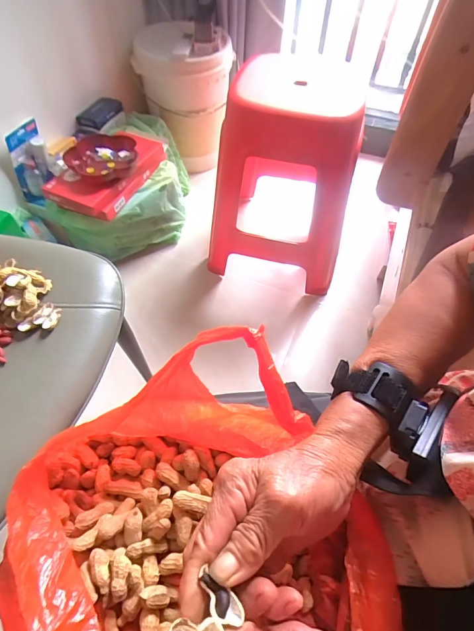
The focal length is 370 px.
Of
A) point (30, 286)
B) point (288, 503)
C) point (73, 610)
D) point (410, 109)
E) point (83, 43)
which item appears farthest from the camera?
point (83, 43)

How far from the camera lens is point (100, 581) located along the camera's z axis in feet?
0.896

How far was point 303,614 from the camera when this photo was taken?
26.4cm

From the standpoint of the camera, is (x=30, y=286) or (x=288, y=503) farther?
(x=30, y=286)

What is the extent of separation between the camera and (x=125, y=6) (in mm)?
1092

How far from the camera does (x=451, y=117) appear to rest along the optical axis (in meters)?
0.691

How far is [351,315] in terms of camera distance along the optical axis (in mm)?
997

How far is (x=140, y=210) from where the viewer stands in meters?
0.987

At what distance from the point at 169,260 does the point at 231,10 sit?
2.935 feet

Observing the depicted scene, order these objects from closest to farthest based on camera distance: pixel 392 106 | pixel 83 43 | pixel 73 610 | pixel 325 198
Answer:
pixel 73 610
pixel 325 198
pixel 83 43
pixel 392 106

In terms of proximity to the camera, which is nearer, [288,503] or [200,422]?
[288,503]

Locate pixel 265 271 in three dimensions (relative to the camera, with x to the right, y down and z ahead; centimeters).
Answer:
(7.9, -12.1, 101.7)

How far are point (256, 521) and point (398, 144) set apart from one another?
2.487 ft

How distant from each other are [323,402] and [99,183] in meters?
0.784

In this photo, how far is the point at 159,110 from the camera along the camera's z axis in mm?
1194

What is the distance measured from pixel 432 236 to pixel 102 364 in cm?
63.0

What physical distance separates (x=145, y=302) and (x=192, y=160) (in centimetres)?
60.7

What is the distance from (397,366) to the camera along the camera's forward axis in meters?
0.274

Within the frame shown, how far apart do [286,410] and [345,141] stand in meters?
0.649

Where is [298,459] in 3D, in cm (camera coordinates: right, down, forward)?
(3.9, 9.0, 23.2)

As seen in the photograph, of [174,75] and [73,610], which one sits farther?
[174,75]

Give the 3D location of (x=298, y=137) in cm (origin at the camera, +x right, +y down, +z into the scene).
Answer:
(11.9, -34.8, 71.9)

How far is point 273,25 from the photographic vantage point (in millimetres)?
1312
